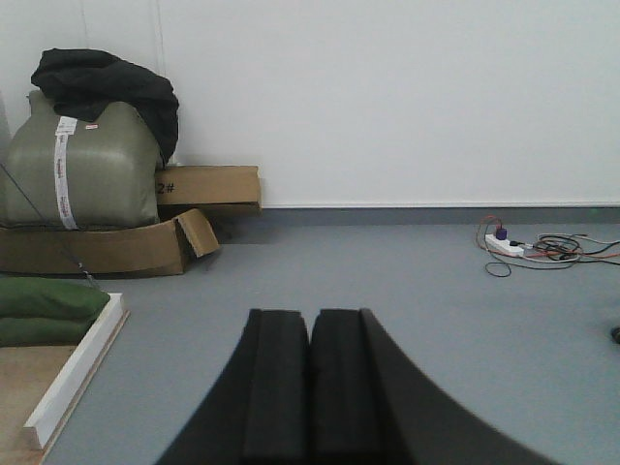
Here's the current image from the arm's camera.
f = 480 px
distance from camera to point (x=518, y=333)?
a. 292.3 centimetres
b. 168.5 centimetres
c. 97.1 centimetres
b
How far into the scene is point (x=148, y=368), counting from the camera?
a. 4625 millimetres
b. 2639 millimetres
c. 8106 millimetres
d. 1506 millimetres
d
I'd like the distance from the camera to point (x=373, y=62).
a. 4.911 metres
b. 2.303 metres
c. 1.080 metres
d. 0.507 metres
b
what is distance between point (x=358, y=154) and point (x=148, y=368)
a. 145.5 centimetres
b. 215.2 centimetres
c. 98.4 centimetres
a
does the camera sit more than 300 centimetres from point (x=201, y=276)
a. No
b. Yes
a
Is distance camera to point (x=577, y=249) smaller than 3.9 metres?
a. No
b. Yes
b
